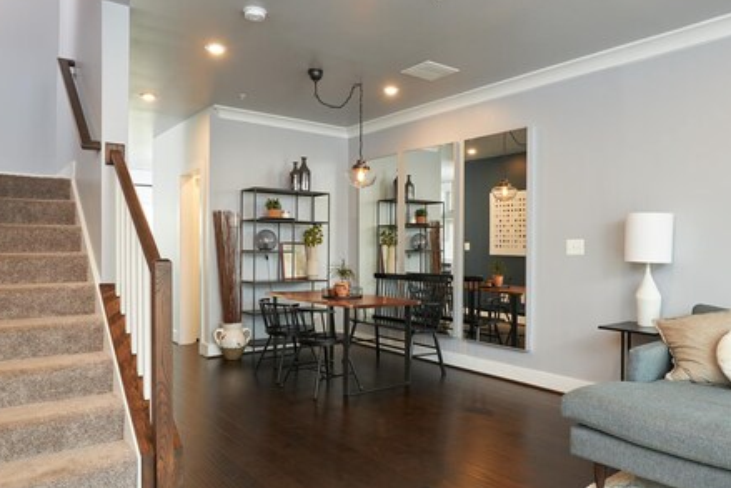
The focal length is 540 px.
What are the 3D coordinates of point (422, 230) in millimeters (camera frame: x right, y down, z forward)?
(630, -144, 5827)

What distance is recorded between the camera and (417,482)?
2745 mm

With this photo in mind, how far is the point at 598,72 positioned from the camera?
13.7ft

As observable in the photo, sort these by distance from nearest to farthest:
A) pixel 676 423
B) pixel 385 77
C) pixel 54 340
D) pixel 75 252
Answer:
pixel 676 423
pixel 54 340
pixel 75 252
pixel 385 77

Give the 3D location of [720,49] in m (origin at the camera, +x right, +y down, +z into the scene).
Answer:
(2.38, -1.30, 3.46)

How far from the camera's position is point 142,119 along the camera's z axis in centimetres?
664

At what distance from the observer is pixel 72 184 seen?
14.8 ft

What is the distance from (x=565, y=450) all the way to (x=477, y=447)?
20.9 inches

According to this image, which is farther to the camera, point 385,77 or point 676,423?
point 385,77

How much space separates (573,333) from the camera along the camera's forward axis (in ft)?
14.1

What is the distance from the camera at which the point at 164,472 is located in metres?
2.62

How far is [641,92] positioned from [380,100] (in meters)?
2.58

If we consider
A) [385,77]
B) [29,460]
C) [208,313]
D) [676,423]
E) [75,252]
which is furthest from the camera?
[208,313]

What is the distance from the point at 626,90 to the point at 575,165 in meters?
0.68

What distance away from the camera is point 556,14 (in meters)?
3.43

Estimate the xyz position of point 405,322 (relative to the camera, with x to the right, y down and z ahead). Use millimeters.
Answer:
(384, 731, 4980)

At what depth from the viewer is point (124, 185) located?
3217mm

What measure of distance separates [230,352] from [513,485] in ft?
12.5

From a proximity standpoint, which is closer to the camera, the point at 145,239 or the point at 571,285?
the point at 145,239

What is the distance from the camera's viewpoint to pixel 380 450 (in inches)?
126

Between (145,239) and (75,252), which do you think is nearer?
(145,239)

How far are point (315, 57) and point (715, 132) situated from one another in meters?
2.98

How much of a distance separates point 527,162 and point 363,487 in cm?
313
